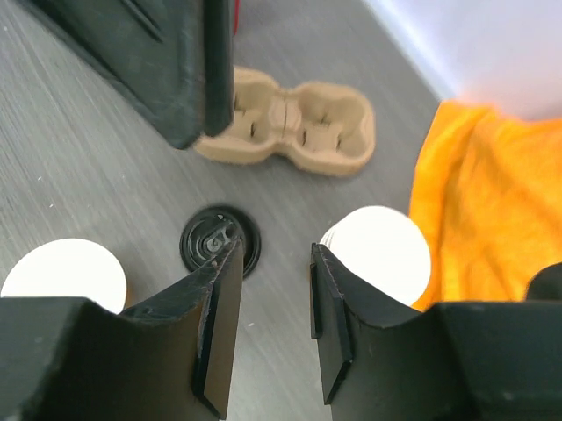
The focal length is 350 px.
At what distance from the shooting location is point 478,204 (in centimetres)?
37.3

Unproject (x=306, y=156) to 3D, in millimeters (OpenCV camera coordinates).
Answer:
(25, -58, 370)

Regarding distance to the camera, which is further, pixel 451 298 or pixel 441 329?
pixel 451 298

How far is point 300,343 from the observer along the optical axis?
37.5 centimetres

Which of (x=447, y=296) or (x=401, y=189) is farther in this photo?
(x=401, y=189)

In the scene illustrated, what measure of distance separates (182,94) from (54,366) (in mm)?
103

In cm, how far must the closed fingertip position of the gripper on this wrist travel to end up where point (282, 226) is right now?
26.1

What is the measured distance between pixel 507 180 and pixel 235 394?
356mm

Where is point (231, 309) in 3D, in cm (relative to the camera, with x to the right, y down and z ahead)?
(-1.7, 3.2, 11.2)

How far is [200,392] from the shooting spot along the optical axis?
0.073m

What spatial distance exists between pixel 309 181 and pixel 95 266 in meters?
0.258

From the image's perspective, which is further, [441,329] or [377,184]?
[377,184]

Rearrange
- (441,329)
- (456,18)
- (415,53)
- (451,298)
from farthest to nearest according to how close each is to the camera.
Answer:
1. (415,53)
2. (456,18)
3. (451,298)
4. (441,329)

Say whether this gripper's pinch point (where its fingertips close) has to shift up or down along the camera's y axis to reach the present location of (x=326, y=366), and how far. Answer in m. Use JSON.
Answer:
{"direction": "down", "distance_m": 0.026}

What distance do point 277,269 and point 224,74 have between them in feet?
0.891

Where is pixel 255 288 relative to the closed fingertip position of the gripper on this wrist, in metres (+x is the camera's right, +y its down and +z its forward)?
(-0.027, 0.069, 0.234)

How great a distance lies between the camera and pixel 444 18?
49.5cm

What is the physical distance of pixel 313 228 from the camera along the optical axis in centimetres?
41.8

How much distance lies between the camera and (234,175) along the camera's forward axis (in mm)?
417

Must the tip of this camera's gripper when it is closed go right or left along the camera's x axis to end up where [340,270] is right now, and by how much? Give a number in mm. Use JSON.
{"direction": "right", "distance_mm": 21}

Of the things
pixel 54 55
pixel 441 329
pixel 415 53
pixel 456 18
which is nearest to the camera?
pixel 441 329

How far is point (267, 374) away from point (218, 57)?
1.040ft

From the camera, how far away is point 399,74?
0.520 m

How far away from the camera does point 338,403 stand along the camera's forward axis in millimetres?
77

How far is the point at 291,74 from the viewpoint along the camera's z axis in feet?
1.574

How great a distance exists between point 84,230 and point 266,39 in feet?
1.147

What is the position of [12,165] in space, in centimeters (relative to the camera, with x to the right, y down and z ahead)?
(-29.3, -4.9, 37.0)
